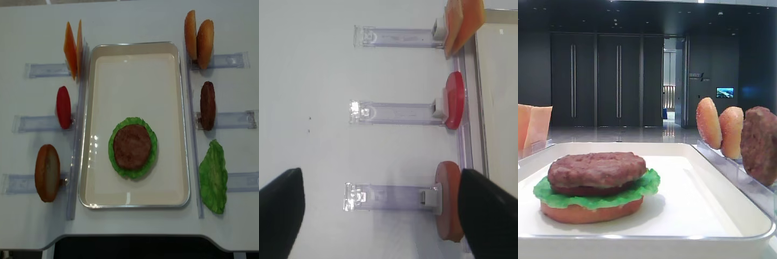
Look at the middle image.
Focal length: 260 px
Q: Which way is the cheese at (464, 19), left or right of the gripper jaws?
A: right
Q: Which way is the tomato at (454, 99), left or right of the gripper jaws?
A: right
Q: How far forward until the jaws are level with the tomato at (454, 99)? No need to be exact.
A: 23 cm
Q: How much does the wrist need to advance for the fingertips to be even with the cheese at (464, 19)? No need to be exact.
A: 31 cm
